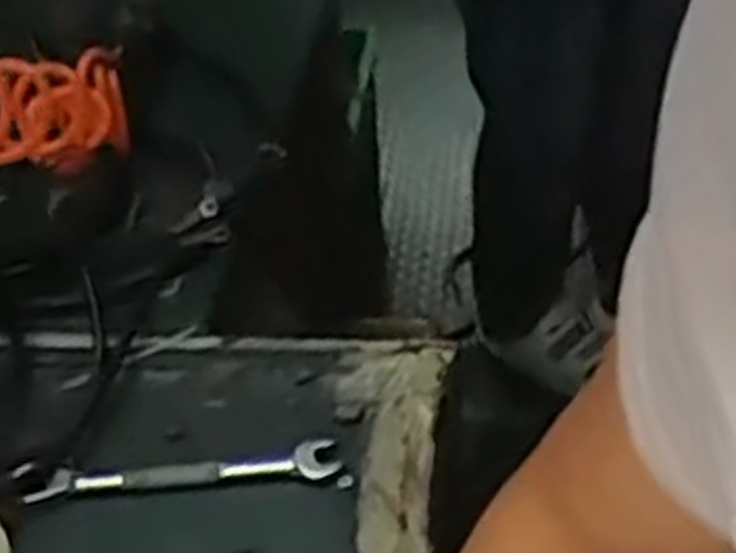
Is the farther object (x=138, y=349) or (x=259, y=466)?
(x=138, y=349)

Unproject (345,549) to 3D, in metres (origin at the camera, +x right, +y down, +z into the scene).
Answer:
(-0.014, 0.164, 0.774)

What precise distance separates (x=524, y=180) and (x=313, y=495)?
96.9 centimetres

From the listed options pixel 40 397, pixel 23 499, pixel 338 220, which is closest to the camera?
pixel 23 499

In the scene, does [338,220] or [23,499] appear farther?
[338,220]

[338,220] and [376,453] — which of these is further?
[338,220]

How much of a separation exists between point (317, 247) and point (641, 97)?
579 millimetres

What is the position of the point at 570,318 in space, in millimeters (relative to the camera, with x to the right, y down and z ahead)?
(310, 64, 1987)

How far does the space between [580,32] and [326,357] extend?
0.86 m

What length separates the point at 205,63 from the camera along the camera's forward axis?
1444 millimetres

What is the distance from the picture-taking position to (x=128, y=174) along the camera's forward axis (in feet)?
3.59

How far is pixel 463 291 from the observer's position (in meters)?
2.16

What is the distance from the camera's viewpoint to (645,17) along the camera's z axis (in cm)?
165.7

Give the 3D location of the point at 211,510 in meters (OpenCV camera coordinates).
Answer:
(-0.097, 0.145, 0.802)

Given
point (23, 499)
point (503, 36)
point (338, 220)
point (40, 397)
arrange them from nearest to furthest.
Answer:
point (23, 499), point (40, 397), point (503, 36), point (338, 220)

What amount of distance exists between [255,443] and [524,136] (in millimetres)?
934

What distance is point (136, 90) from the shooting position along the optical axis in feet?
4.46

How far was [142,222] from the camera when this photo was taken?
1.06 meters

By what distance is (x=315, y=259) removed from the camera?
201.1 cm

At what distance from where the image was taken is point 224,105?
1.52 meters

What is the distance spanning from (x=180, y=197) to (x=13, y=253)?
0.562 ft

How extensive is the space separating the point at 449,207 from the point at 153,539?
174.9 centimetres

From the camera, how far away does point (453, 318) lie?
2.10m
